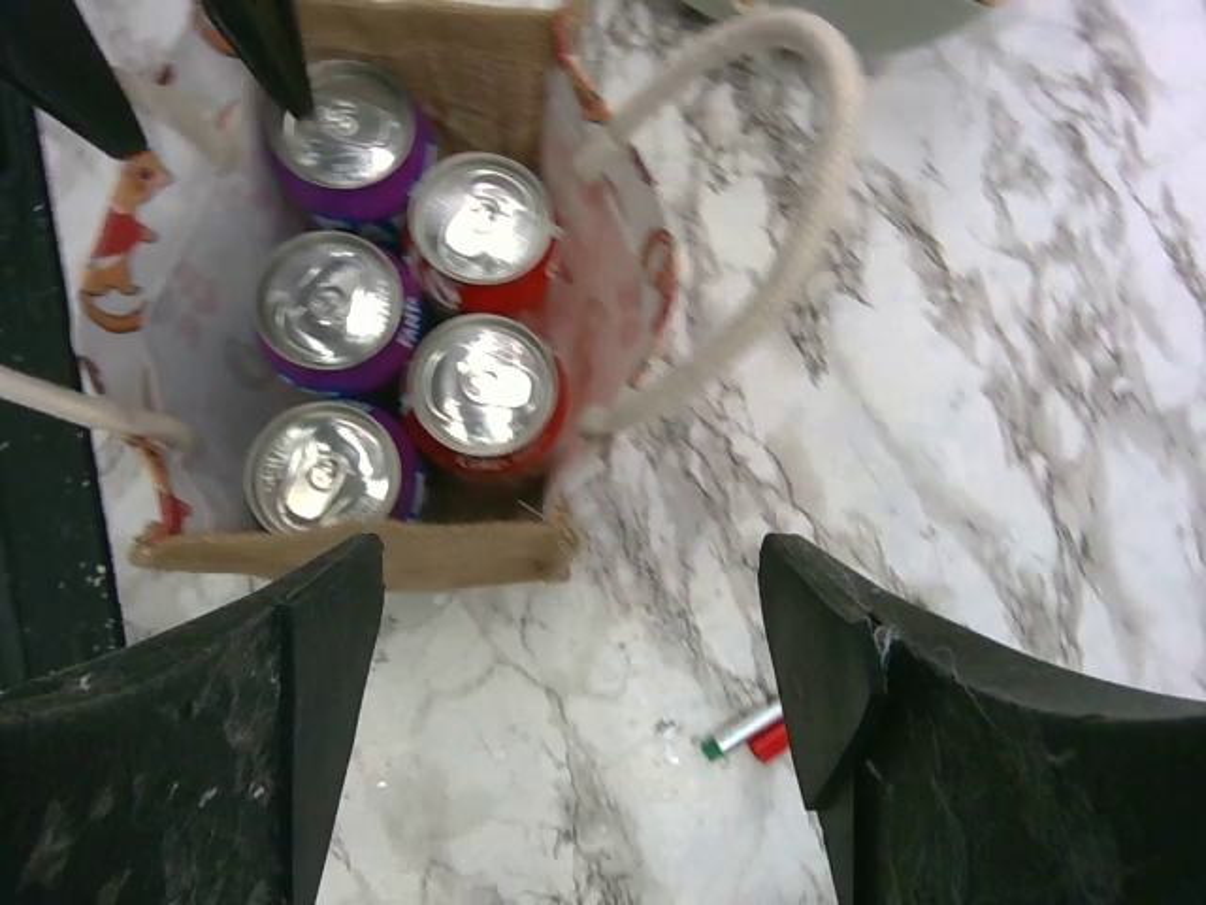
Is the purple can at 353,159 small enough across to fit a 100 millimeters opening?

Yes

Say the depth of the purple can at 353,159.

Approximately 28.3 centimeters

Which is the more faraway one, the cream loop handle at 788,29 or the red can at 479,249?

The red can

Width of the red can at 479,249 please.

Approximately 5.6 centimeters

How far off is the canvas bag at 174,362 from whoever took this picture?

Approximately 27.0 centimeters

